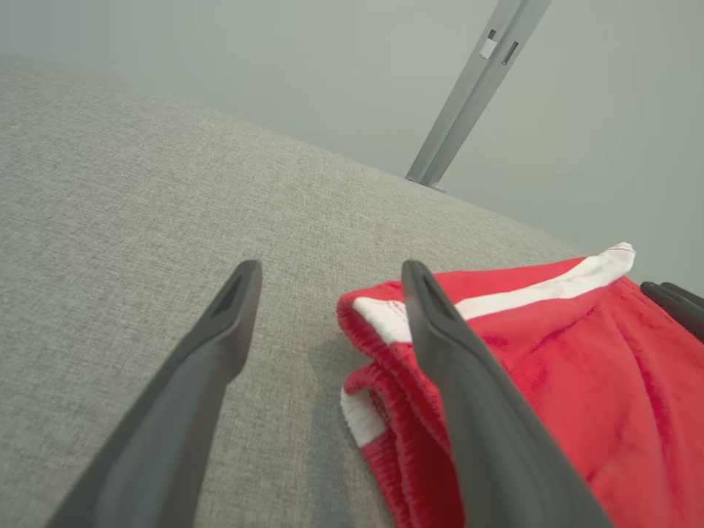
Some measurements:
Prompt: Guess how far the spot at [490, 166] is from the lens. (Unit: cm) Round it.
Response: 68

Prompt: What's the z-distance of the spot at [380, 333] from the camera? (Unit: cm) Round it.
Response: 12

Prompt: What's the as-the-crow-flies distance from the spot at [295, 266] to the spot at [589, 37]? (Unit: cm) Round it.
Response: 63

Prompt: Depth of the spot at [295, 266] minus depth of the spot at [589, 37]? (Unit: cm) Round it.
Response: -35

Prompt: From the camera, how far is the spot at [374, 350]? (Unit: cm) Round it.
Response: 13

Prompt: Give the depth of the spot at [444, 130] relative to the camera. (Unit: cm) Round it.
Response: 63

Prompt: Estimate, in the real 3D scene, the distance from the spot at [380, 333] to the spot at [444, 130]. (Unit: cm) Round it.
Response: 59

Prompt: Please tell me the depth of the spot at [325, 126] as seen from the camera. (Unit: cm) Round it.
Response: 61

